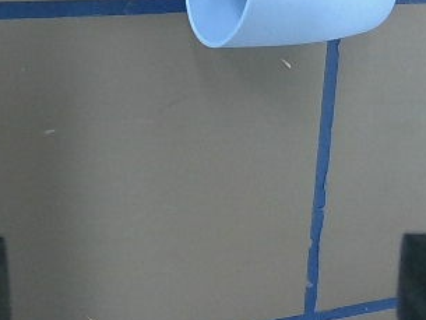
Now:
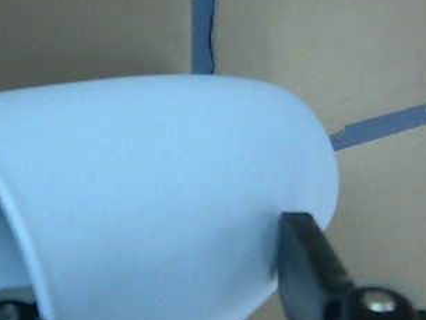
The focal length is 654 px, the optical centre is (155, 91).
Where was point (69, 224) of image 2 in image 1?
out of view
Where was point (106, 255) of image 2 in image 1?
out of view
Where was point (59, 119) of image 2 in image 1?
out of view
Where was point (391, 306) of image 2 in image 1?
on the gripper
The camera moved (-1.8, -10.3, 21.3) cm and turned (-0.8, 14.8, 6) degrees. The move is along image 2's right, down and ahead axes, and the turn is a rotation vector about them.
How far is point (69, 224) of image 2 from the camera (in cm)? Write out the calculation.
Same point in image 1: out of view, so can't triangulate
Estimated depth ≈ 11.5 cm
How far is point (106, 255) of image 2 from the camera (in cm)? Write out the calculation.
Same point in image 1: out of view, so can't triangulate
Estimated depth ≈ 11.8 cm
